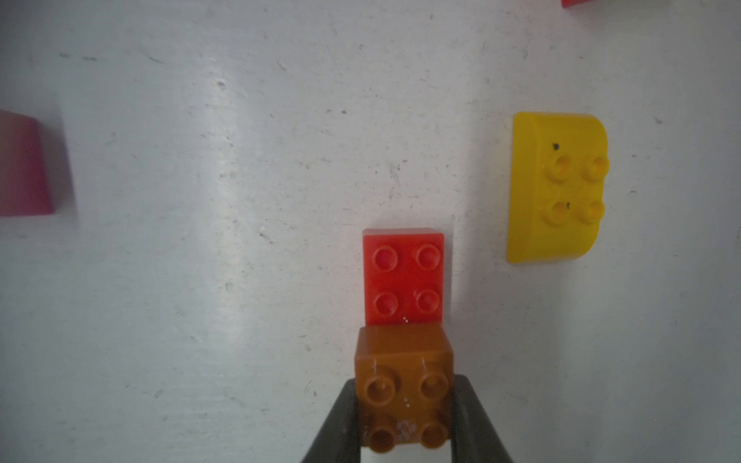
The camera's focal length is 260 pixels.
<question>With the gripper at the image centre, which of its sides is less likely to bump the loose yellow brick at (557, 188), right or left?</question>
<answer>left</answer>
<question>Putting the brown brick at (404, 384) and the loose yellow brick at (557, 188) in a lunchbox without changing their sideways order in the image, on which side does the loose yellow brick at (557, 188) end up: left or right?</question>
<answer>right</answer>
